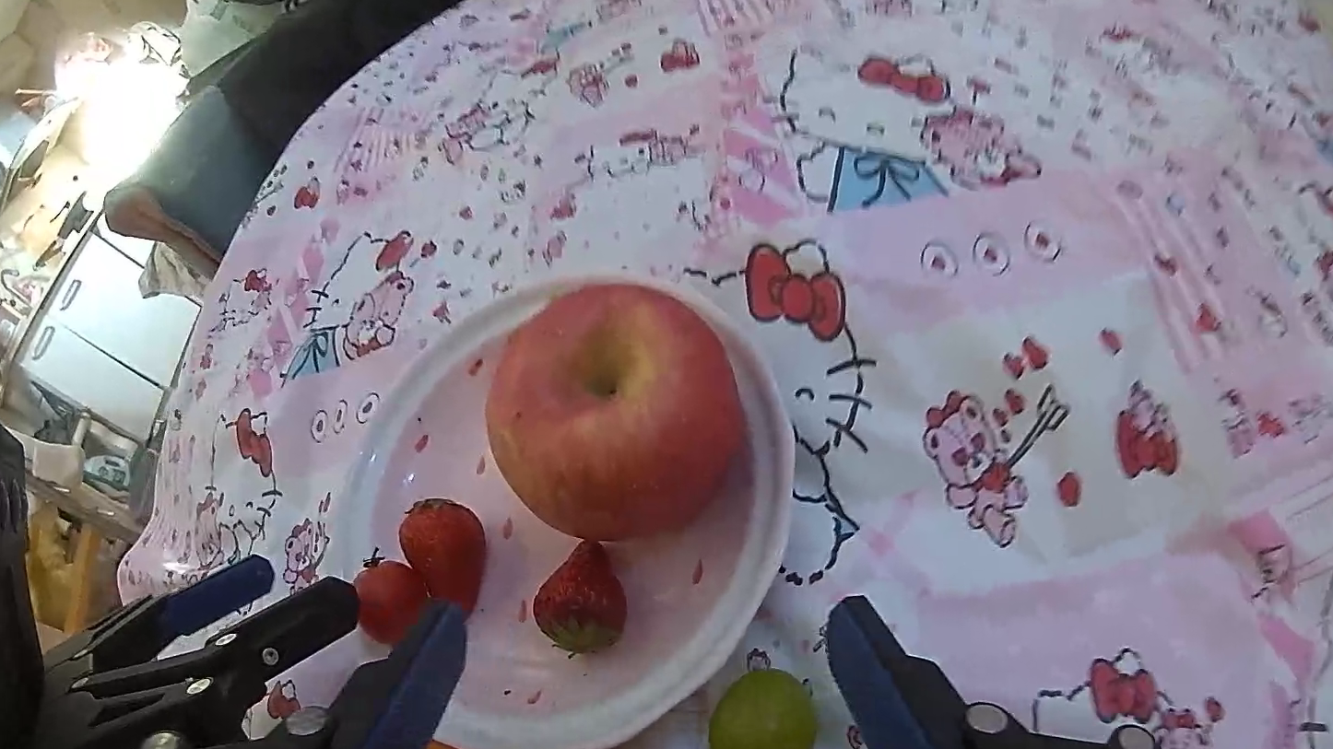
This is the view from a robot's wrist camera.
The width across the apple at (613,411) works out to 7.7 centimeters.
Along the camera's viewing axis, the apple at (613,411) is 15.7 centimeters out.
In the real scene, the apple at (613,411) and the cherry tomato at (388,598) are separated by 11.7 centimeters, point to point.
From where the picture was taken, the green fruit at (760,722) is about 14.1 centimeters away.
